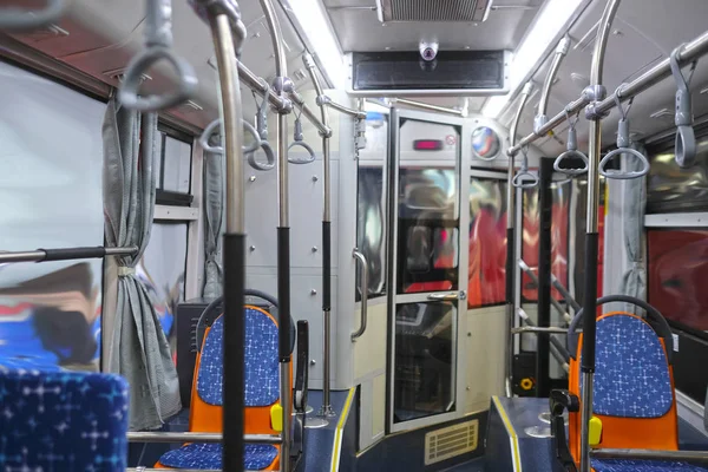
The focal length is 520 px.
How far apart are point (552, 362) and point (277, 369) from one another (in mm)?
3585

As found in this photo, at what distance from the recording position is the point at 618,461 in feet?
8.60

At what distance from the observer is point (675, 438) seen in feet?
9.04

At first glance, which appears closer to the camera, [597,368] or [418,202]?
[597,368]

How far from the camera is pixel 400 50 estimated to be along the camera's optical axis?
328 cm

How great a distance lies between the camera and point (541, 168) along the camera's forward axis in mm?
4496

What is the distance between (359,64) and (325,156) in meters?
0.64

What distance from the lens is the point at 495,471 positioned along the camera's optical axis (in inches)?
143

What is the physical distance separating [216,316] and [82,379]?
190 centimetres

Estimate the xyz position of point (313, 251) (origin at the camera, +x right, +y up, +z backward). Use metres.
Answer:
(-0.31, -0.12, -3.96)

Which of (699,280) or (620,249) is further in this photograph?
(620,249)

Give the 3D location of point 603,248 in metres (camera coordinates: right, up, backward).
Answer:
(2.30, -0.11, -4.79)

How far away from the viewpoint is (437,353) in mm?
4945

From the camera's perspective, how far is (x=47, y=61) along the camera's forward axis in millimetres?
2266

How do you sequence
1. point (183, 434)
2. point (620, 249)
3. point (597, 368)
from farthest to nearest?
1. point (620, 249)
2. point (597, 368)
3. point (183, 434)

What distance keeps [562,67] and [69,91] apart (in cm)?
288

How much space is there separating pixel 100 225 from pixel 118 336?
24.3 inches

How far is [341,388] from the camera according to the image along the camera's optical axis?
394 centimetres

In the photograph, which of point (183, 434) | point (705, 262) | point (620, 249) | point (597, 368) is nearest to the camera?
point (183, 434)

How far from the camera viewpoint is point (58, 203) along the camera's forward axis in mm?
2523

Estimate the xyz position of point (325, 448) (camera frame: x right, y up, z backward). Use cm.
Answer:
(-17, -124, -303)

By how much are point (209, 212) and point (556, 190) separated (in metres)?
3.74

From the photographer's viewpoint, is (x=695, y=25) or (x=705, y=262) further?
(x=705, y=262)
